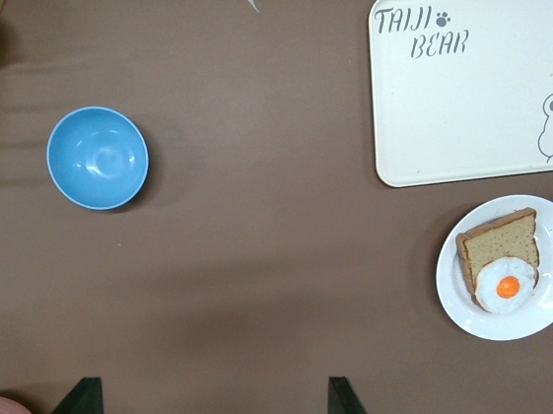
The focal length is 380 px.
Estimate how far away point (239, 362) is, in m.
0.613
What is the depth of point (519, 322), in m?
0.596
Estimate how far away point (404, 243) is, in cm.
58.5
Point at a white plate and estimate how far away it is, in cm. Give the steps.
Position in the image: (518, 324)
Endpoints: (494, 200), (494, 339)
Apparent size = 339 − 200 = 139 px
Real size ≈ 22.1 cm
Distance = focal length × real size ÷ apparent size = 380 × 22.1 ÷ 139 = 60.4 cm
